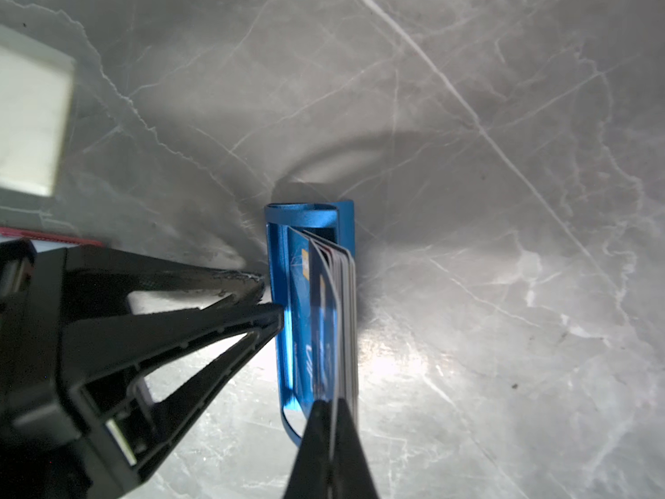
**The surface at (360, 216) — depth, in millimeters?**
156

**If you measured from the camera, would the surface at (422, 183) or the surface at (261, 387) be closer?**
surface at (422, 183)

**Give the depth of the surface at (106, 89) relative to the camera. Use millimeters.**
159

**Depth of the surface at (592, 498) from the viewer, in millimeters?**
170

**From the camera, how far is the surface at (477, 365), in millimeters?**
163

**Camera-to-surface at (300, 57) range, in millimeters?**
144

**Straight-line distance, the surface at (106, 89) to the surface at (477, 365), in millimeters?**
245

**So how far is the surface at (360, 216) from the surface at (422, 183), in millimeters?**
34

